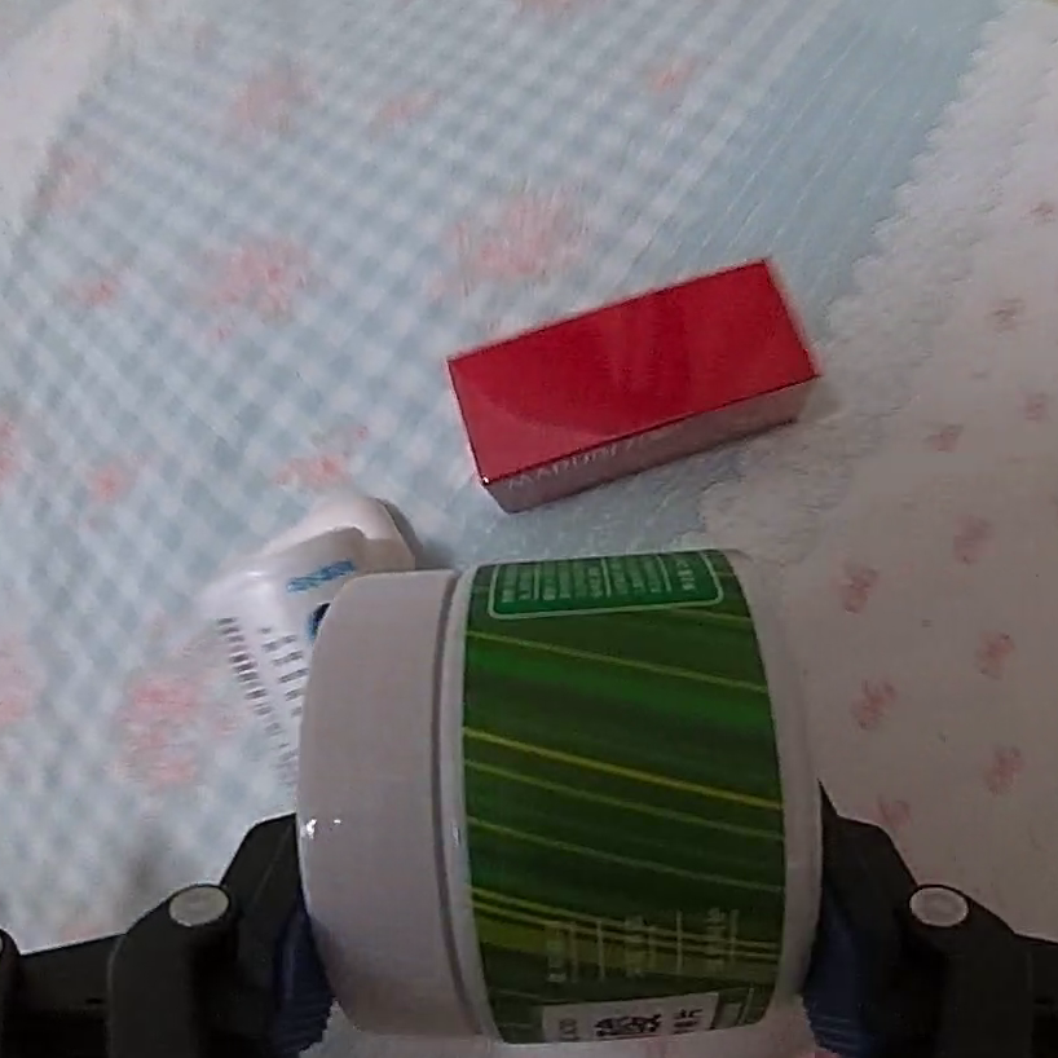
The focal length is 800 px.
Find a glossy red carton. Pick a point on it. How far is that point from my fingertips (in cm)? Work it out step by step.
Where the fingertips would meet: pixel (570, 767), depth ≈ 12.9 cm
Glossy red carton: pixel (571, 405), depth ≈ 21.1 cm
Ahead = object depth - fingertip depth = 21.1 - 12.9 = 8.2 cm
Right of the fingertips ≈ 0.1 cm
Down from the fingertips ≈ -7.5 cm
Distance = √(ahead² + right² + down²) = √(8.2² + 0.1² + (-7.5)²) = 11.1 cm
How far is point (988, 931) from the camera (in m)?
0.069
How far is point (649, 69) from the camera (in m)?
0.282
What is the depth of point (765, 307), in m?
0.210
